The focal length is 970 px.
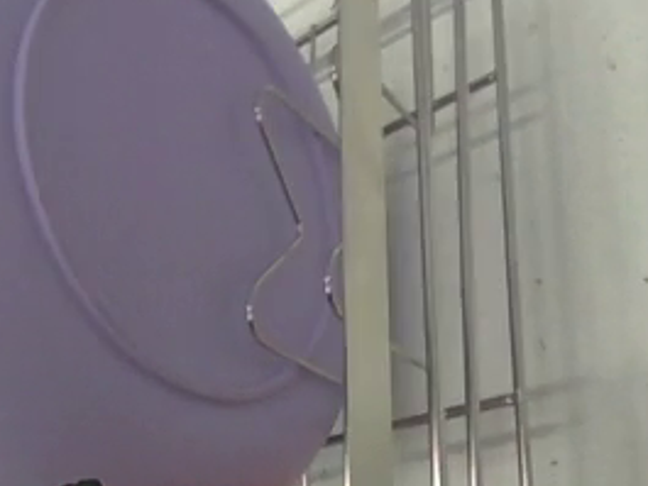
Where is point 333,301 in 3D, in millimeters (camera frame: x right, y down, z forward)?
(3, 18, 296)

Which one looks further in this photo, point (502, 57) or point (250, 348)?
point (502, 57)

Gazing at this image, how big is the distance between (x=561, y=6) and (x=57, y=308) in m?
0.21

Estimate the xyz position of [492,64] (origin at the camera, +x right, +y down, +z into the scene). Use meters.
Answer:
(0.060, -0.062, 0.348)

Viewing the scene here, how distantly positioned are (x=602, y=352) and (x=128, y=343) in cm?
14.0

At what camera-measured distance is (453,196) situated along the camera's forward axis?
344 millimetres

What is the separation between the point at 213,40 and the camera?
28.5 centimetres

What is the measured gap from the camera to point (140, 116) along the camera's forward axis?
25.0cm

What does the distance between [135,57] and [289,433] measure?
0.355 ft

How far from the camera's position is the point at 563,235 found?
30.4 centimetres

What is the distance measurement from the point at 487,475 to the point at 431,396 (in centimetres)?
3.0

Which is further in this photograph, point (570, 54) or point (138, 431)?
point (570, 54)

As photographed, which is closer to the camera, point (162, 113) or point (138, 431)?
point (138, 431)

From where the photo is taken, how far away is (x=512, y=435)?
0.29 metres

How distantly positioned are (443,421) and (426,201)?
7.9 cm

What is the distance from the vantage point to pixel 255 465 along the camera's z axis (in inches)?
10.17

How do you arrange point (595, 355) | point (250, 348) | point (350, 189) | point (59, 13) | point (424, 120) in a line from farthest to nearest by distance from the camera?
point (424, 120) > point (595, 355) > point (250, 348) > point (59, 13) > point (350, 189)

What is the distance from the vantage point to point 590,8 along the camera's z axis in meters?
0.33

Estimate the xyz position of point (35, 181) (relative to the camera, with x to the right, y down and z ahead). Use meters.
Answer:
(-0.062, -0.013, 0.216)

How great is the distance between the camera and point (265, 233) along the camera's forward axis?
0.28 m

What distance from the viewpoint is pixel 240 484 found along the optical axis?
25.5cm

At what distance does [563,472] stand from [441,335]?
0.228ft

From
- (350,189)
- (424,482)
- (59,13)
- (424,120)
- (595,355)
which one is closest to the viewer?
(350,189)
